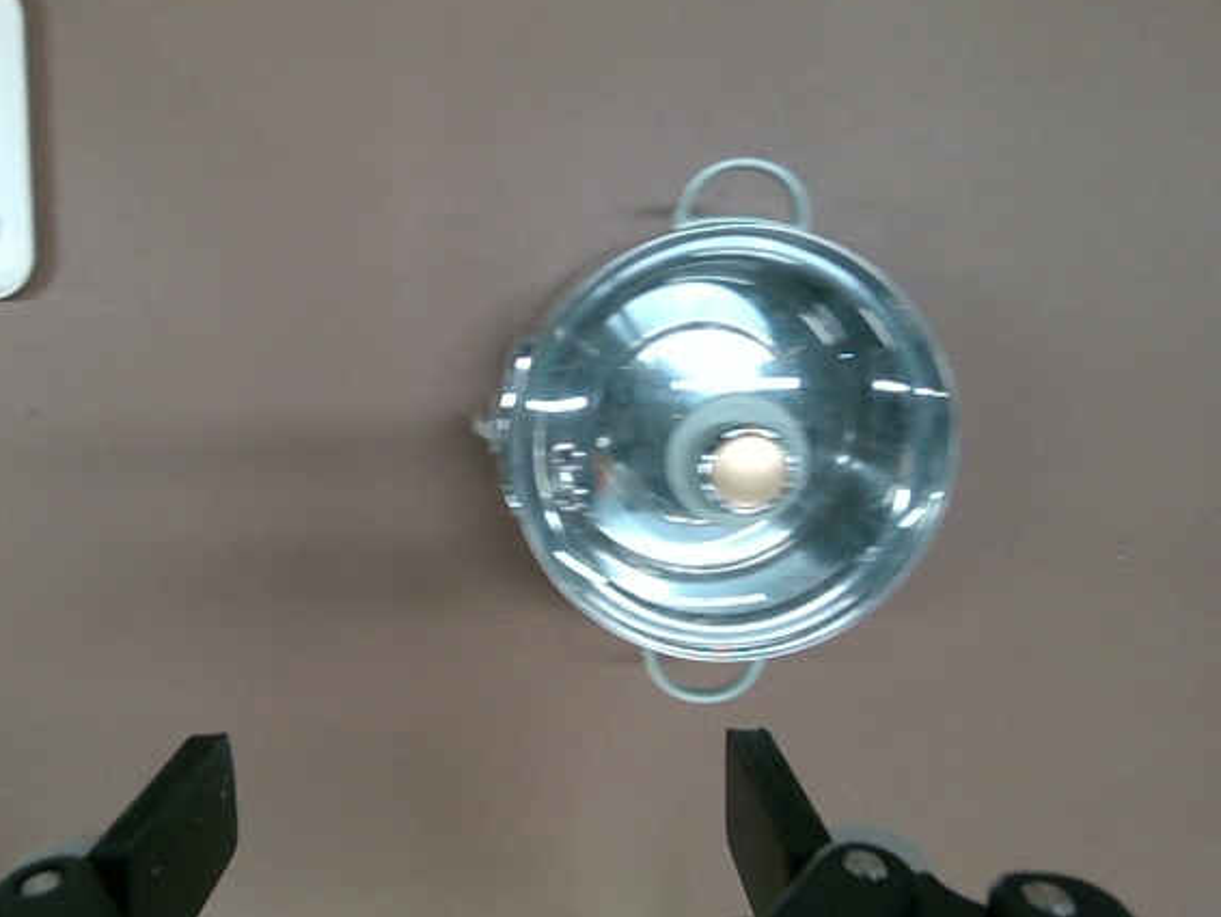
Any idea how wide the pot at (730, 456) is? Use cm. 24.0 centimeters
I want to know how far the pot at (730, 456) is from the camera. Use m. 0.402 meters
